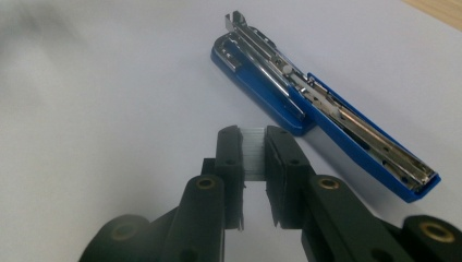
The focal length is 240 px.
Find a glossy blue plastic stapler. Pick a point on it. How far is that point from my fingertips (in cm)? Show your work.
Where the fingertips would meet: pixel (249, 144), depth ≈ 11.2 cm
Glossy blue plastic stapler: pixel (303, 105), depth ≈ 18.7 cm
Ahead = object depth − fingertip depth = 18.7 − 11.2 = 7.5 cm
Right of the fingertips ≈ 4.9 cm
Down from the fingertips ≈ -2.6 cm
Distance = √(ahead² + right² + down²) = √(7.5² + 4.9² + (-2.6)²) = 9.3 cm
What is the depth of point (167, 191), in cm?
18.5
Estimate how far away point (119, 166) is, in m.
0.198
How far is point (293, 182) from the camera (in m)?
0.072
